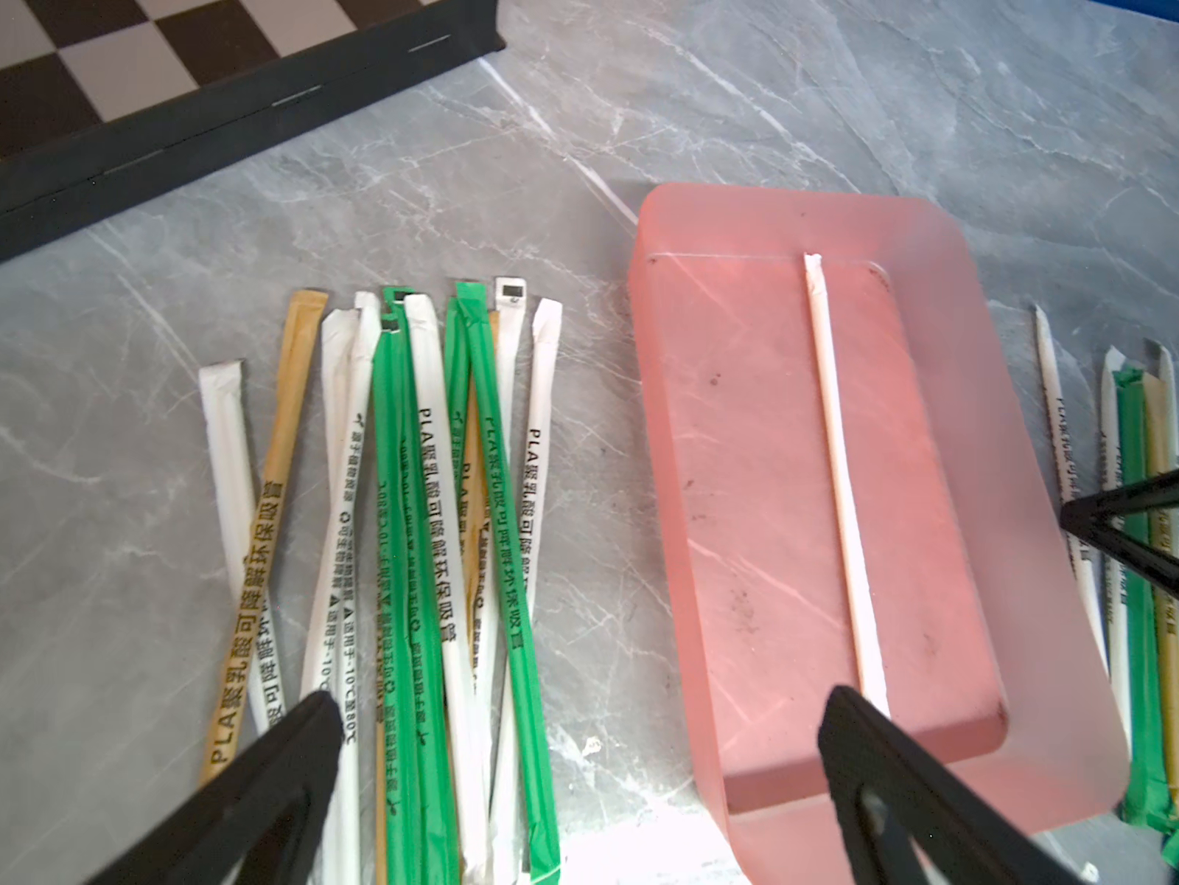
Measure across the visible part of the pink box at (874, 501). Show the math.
Actual size ~ 18.7 cm
Opposite edges: (665, 554), (1035, 461)
Size in pixels = sqrt((1035 - 665)**2 + (554 - 461)**2) = 382 px
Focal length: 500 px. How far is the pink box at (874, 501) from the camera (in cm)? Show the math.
Depth = focal length * actual size / size in pixels = 500 * 18.7 / 382 = 24.5 cm
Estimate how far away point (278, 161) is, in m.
0.240
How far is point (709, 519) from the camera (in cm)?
23.6
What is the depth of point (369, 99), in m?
0.255
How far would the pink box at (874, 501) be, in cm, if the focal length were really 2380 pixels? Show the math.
Depth = focal length * actual size / size in pixels = 2380 * 18.7 / 382 = 116.5 cm
